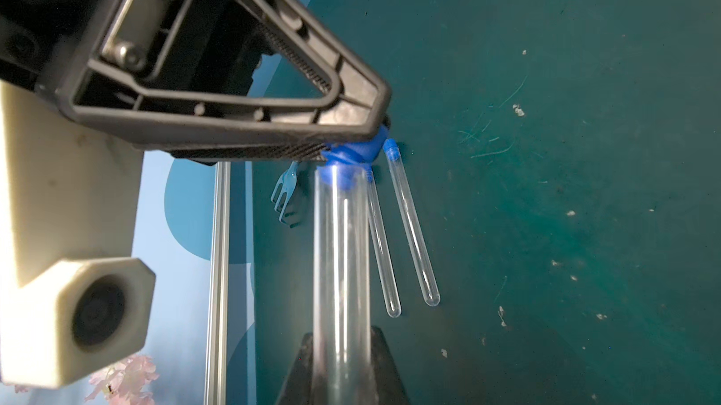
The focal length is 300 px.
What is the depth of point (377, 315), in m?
0.306
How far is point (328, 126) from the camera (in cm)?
8.3
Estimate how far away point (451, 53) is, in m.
0.284
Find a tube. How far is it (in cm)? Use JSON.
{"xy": [342, 374], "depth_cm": 7.1}
